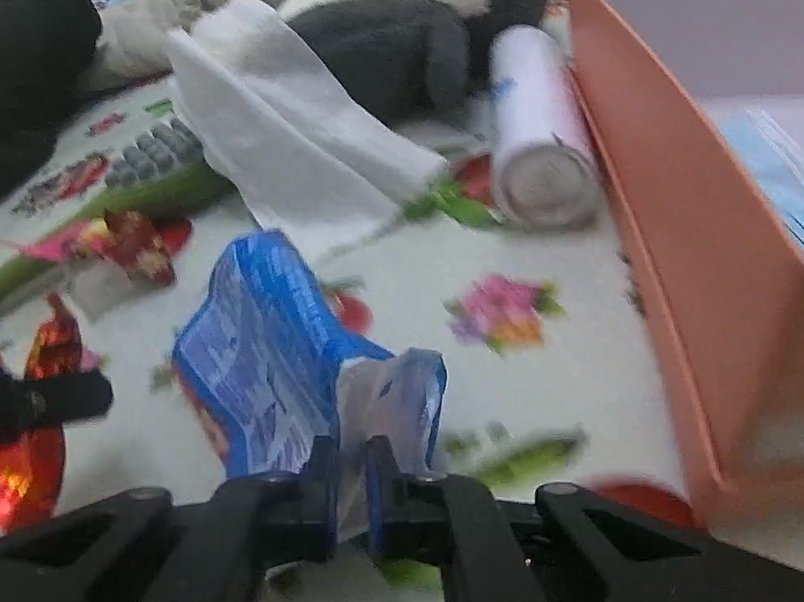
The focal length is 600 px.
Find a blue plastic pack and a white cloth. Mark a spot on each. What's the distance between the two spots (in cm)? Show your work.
Blue plastic pack: pixel (272, 341), depth ≈ 17.7 cm
White cloth: pixel (288, 125), depth ≈ 35.1 cm
Gap in the image plane ≈ 12.4 cm
Depth gap = 35.1 − 17.7 = 17.4 cm
Straight-line distance = √(gap in the image plane² + depth gap²) = √(12.4² + 17.4²) = 21.4 cm
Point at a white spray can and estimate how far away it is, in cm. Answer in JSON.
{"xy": [536, 141], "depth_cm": 29.5}
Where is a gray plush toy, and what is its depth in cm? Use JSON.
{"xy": [384, 37], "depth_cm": 37.6}
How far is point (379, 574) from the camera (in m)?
0.206
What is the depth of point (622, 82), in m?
0.249
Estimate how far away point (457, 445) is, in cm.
24.0
